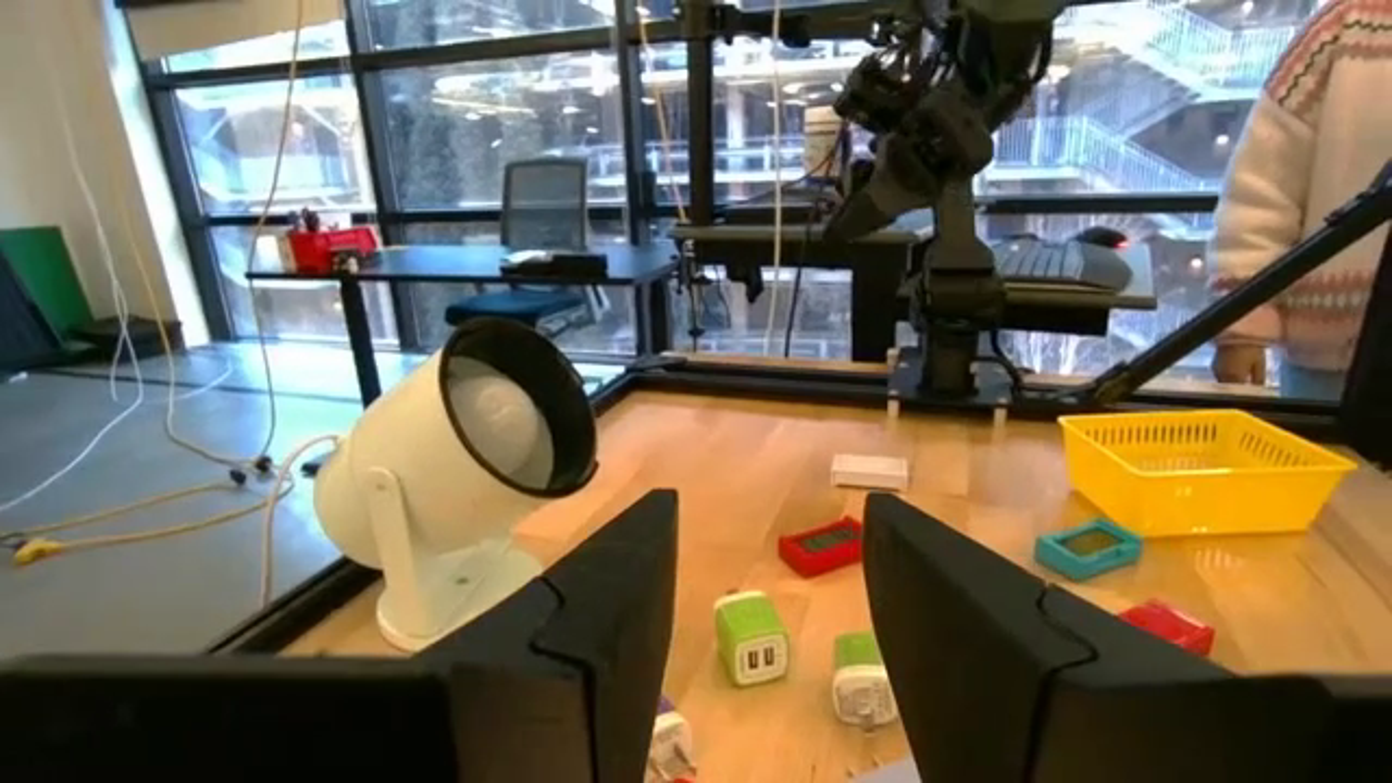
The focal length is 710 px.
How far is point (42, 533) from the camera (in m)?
2.426
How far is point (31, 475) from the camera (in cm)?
289.4
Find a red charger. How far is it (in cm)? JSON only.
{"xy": [818, 551], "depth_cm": 47.6}
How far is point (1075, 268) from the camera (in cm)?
106.5
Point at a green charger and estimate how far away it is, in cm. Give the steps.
Location: (751, 634)
Edges: (743, 592), (761, 681)
Apparent size = sqrt((761 - 743)**2 + (681 - 592)**2) = 91 px
Real size ~ 4.8 cm
Depth = focal length * real size / apparent size = 710 * 4.8 / 91 = 37.5 cm
